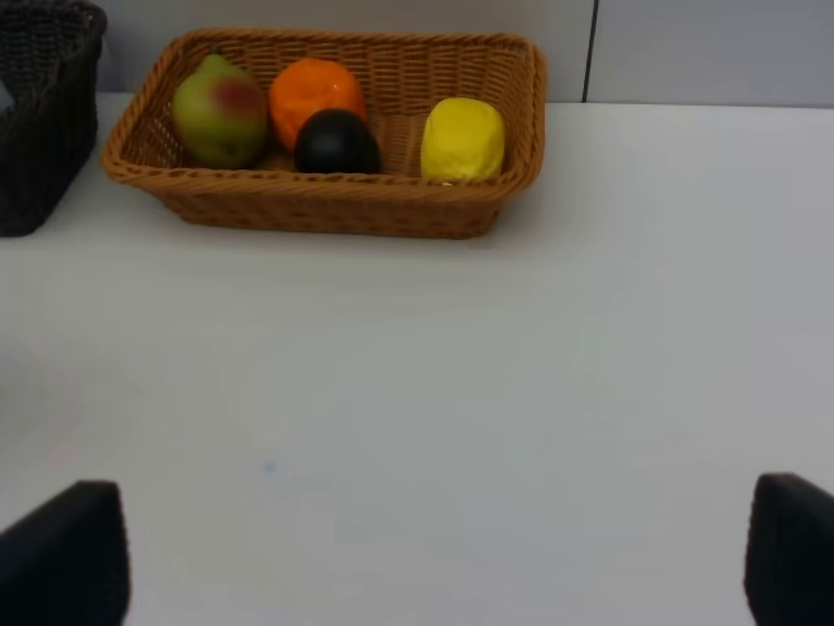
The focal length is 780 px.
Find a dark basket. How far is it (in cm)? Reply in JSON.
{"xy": [46, 118], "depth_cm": 54.0}
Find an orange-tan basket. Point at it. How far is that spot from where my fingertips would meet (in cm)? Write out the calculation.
Where the fingertips would meet: at (446, 520), depth ≈ 12.0 cm
Orange-tan basket: at (327, 210), depth ≈ 52.4 cm
Forward = object depth − fingertip depth = 52.4 − 12.0 = 40.4 cm
Right of the fingertips ≈ -6.3 cm
Down from the fingertips ≈ -10.3 cm
Straight-line distance = √(forward² + right² + down²) = √(40.4² + (-6.3)² + (-10.3)²) = 42.2 cm
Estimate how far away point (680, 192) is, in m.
0.58
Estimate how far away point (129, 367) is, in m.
0.49
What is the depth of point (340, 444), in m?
0.44
